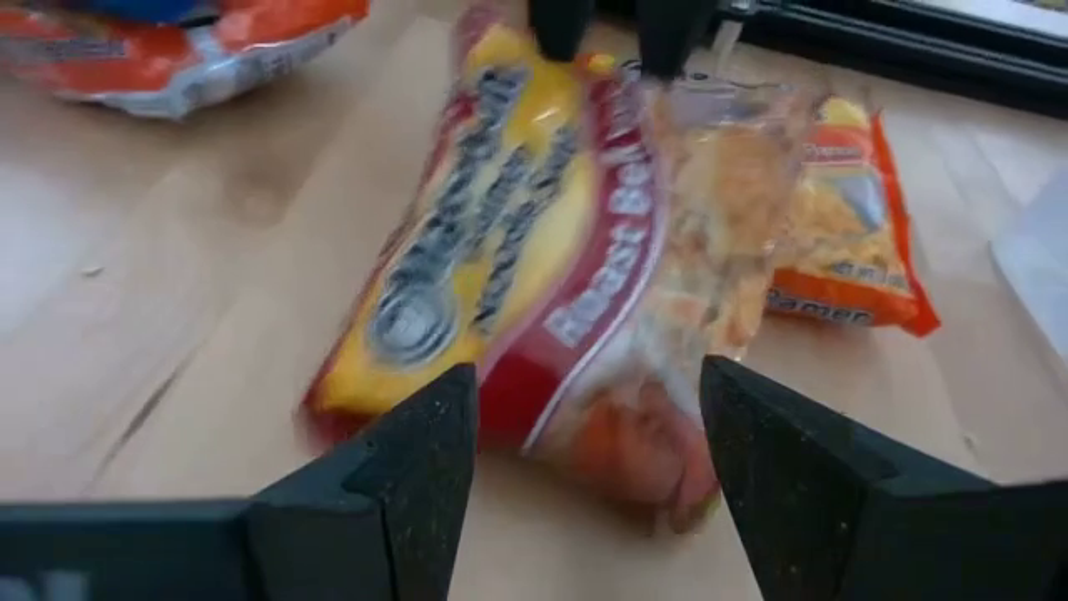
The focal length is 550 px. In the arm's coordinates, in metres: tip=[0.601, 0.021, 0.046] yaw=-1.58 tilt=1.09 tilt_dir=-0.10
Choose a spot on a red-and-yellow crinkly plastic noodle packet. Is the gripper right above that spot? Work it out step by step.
Red-and-yellow crinkly plastic noodle packet: pixel (573, 272)
Where the gripper would land: (563, 450)
Offset right in the picture ≈ -0.001 m
Offset up in the picture ≈ 0.035 m
Picture right, in the arm's axes = (cos(yaw), sin(yaw)) = (cos(-1.58), sin(-1.58)) = (-0.009, -1.000)
Picture up, in the arm's axes = (-sin(yaw), cos(yaw)) = (1.000, -0.009)
Move = offset right · picture right + offset up · picture up = -0.001 · (-0.009, -1.000) + 0.035 · (1.000, -0.009) = (0.035, 0.001) m
Goal = tip + move = (0.601, 0.021) + (0.035, 0.001) = (0.636, 0.022) m
Length of the move = √(0.035² + 0.001²) = 0.035 m
Lined up (within 0.02 m)? 0.035 ≥ 0.02, so no
